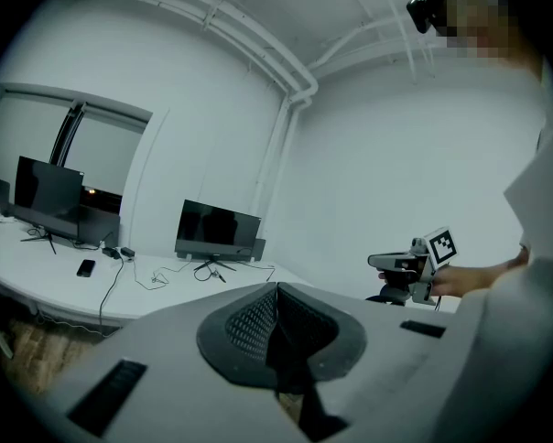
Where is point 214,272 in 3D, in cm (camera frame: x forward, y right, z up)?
(89.3, -43.1, -35.9)

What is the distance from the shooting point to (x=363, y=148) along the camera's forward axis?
1036 mm

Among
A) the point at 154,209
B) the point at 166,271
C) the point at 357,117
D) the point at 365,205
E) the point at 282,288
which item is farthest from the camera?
the point at 357,117

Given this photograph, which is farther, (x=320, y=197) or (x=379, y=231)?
(x=320, y=197)

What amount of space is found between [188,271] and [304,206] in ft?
3.76

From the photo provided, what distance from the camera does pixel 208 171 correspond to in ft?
3.45

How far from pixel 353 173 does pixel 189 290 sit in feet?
4.82

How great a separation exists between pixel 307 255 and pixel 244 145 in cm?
123.5

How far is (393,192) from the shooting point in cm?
86.2

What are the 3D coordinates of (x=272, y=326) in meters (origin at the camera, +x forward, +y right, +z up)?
(0.096, -0.003, -0.084)

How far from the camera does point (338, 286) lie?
104.1cm

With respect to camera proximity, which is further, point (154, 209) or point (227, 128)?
point (227, 128)

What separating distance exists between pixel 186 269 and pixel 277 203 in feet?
3.58

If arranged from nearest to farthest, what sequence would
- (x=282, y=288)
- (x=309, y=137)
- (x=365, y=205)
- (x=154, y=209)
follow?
(x=282, y=288) < (x=154, y=209) < (x=365, y=205) < (x=309, y=137)

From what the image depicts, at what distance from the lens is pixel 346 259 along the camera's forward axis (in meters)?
1.04

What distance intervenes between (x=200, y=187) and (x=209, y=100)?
800mm

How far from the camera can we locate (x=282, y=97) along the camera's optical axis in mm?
1399

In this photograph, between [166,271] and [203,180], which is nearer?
[166,271]

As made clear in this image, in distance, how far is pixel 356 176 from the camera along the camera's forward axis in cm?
106.8

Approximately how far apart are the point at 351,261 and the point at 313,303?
1.13 meters

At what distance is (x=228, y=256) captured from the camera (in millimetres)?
1068

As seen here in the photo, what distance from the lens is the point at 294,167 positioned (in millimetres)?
1516

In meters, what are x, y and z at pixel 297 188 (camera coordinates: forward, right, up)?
(1.453, 0.222, 0.361)
